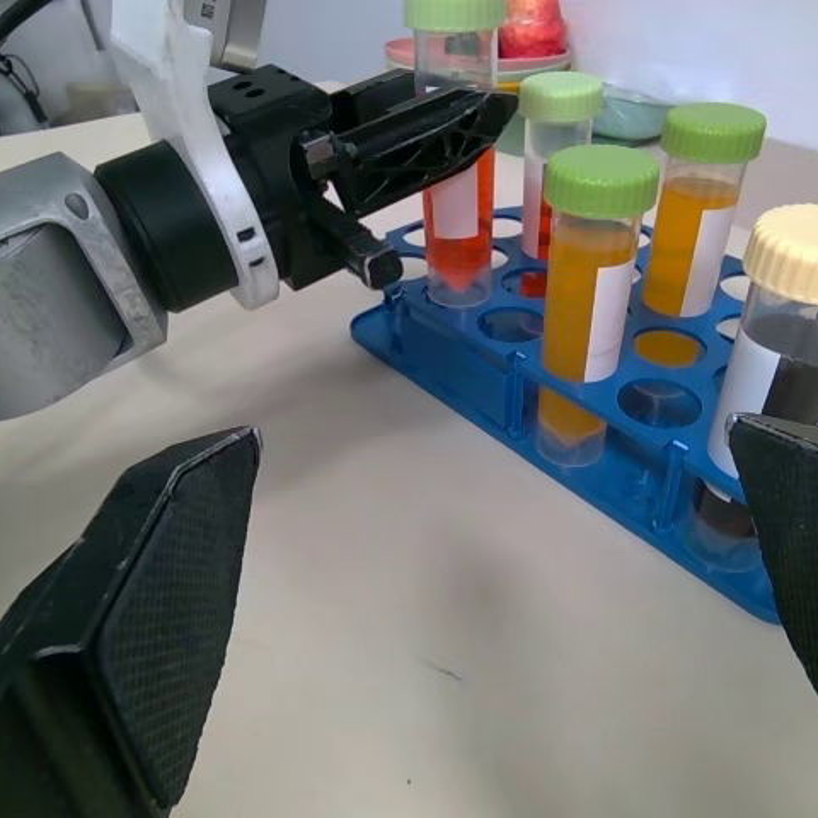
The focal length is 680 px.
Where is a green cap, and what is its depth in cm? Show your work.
Location: (704, 132)
Edge pixels: (663, 132), (764, 132)
Span in pixels = 764 - 663 = 101 px
True span ≈ 3.6 cm
Depth = focal length * true span / span in pixels = 680 * 3.6 / 101 = 24.2 cm
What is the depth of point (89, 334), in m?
0.19
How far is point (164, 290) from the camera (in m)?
0.20
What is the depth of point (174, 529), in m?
0.07
